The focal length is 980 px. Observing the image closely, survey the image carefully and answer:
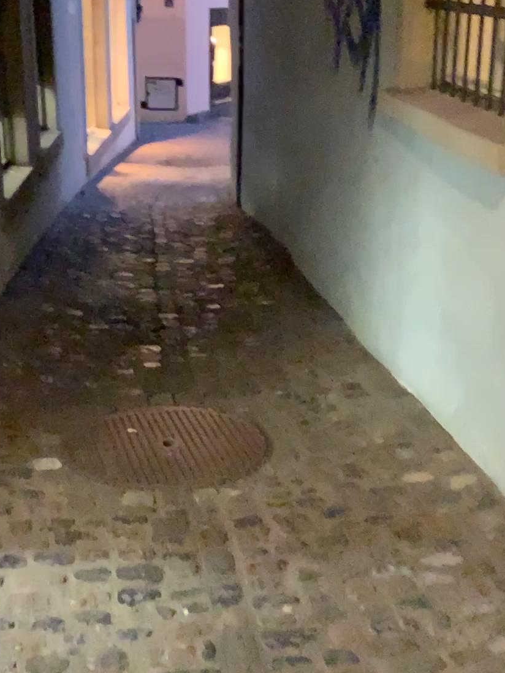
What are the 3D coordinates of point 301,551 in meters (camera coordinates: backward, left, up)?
(-2.66, -0.13, -0.57)

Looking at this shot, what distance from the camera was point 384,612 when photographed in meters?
2.38

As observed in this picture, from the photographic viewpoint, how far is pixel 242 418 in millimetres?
3585

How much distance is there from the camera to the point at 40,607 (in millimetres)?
2386

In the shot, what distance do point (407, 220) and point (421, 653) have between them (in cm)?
192

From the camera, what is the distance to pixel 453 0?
3498 mm

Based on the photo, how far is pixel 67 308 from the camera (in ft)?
15.9

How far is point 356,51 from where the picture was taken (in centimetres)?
437

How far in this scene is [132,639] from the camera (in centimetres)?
228

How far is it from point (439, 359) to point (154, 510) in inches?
45.6

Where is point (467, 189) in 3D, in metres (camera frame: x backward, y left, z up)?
(-3.15, -0.70, 0.48)

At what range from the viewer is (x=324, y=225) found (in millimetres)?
4968

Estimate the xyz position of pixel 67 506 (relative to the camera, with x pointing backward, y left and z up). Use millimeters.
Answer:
(-2894, 540, -493)

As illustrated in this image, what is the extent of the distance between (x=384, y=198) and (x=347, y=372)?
0.74m

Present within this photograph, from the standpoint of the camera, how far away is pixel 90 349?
169 inches
